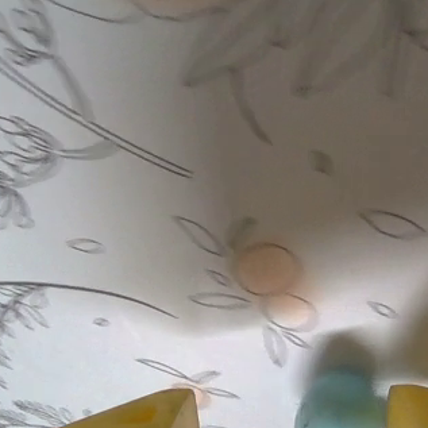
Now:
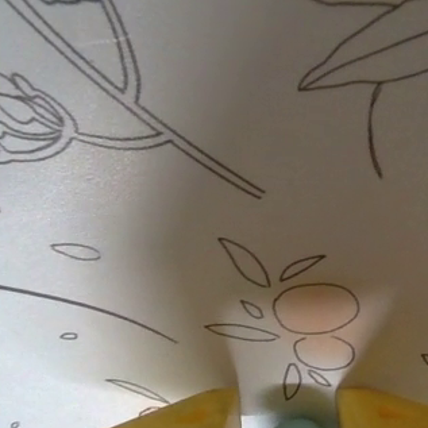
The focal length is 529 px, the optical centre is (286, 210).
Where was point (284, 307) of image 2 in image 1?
[241, 271]
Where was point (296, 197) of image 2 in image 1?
[214, 172]
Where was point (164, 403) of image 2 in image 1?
[185, 379]
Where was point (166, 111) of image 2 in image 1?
[109, 123]
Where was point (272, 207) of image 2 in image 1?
[201, 183]
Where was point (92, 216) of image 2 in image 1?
[88, 215]
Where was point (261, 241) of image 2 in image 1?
[203, 214]
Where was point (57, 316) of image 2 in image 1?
[88, 305]
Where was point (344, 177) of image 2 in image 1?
[242, 148]
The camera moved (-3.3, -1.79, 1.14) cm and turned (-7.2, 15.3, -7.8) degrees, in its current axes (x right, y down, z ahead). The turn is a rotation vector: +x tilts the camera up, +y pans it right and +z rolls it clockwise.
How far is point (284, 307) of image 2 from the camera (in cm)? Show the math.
In image 1: (241, 271)
Lens distortion: small
Corrected for the turn = (241, 271) rotated by (7.2, -15.3, 7.8) degrees = (89, 189)
Parallax in x = 89 − 284 = -195 px
Pixels from centre = 89 − 286 = -197 px
Depth = (focal length × move right − pixels from centre × move ahead) ÷ parallax = (529 × (-3.3) − (-197) × 1.14) ÷ (-195) = (-1745.7 − (-224.58)) ÷ (-195) = -1521.12 ÷ (-195) = 7.8 cm
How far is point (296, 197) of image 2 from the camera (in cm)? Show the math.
In image 1: (214, 172)
Lens distortion: small
Corrected for the turn = (214, 172) rotated by (7.2, -15.3, 7.8) degrees = (70, 78)
Parallax in x = 70 − 296 = -226 px
Pixels from centre = 70 − 286 = -216 px
Depth = (focal length × move right − pixels from centre × move ahead) ÷ parallax = (529 × (-3.3) − (-216) × 1.14) ÷ (-226) = (-1745.7 − (-246.24)) ÷ (-226) = -1499.46 ÷ (-226) = 6.6 cm
